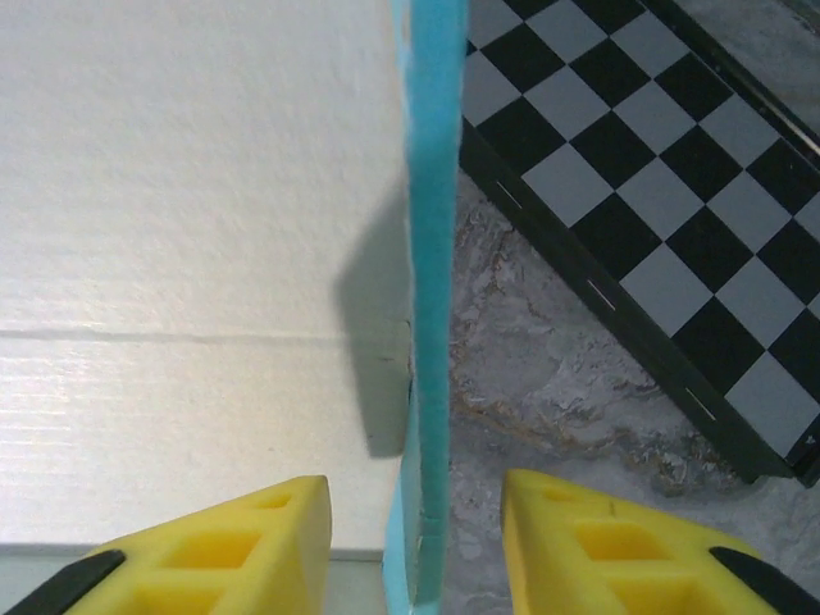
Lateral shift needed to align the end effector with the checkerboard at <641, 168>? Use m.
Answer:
right: 0.135 m
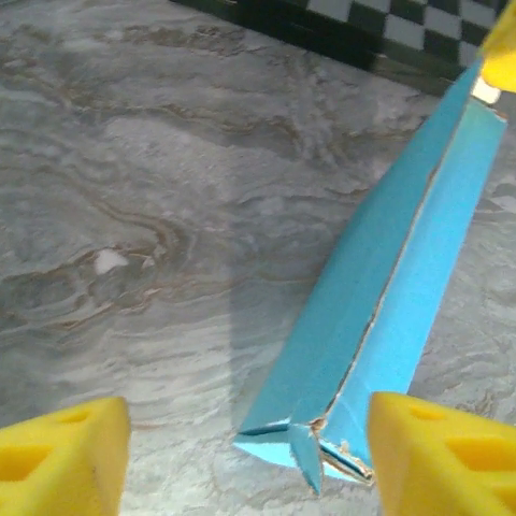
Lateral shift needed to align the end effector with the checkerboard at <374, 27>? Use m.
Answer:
right: 0.126 m
